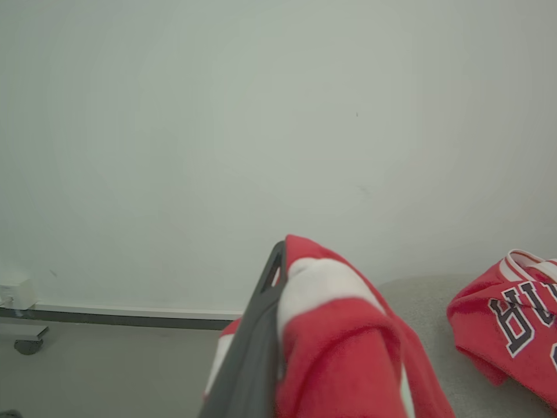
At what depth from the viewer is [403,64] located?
0.549 m

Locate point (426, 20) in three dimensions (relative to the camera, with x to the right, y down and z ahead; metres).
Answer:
(0.272, -0.348, 0.521)

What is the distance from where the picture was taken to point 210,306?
810 millimetres

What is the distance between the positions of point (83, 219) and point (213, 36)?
1.881 feet

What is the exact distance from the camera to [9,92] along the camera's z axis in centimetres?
70.1

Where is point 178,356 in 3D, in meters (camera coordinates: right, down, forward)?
(-0.275, 0.401, 0.756)

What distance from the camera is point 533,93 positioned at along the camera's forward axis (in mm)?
520

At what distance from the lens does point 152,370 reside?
714 mm

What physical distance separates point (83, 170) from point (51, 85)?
0.647ft

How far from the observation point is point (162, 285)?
31.94 inches

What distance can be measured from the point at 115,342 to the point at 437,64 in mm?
1065

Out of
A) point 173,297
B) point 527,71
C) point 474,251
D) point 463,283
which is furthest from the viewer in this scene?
point 173,297

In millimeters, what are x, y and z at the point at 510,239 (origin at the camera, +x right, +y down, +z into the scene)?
(537, 69, 612)

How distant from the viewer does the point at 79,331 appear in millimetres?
871

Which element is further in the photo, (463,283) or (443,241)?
(443,241)

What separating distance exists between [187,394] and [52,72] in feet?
2.619

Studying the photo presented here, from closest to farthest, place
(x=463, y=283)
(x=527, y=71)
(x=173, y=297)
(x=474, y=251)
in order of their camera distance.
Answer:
(x=463, y=283)
(x=527, y=71)
(x=474, y=251)
(x=173, y=297)

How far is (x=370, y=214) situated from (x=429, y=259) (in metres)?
0.187

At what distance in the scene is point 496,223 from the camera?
0.607 m

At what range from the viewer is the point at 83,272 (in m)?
0.842

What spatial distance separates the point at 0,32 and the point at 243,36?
1.837ft

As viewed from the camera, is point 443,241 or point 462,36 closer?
point 462,36

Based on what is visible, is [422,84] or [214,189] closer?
[422,84]
